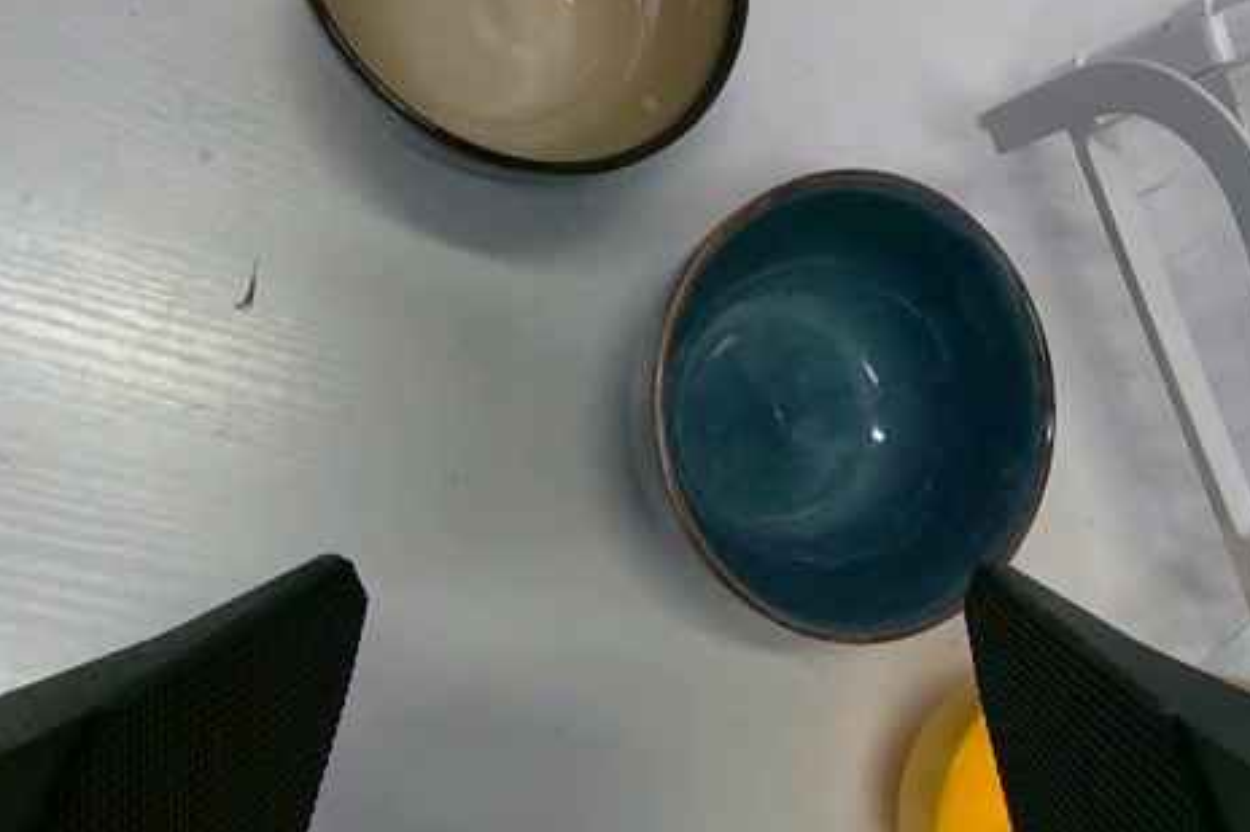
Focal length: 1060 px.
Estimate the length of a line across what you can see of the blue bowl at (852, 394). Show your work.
Real size ≈ 13.9 cm
Edges: (853, 170), (853, 642)
Size in pixels = 642 - 170 = 472 px
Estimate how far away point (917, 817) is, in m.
0.350
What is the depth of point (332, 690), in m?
0.140
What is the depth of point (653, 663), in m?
0.350
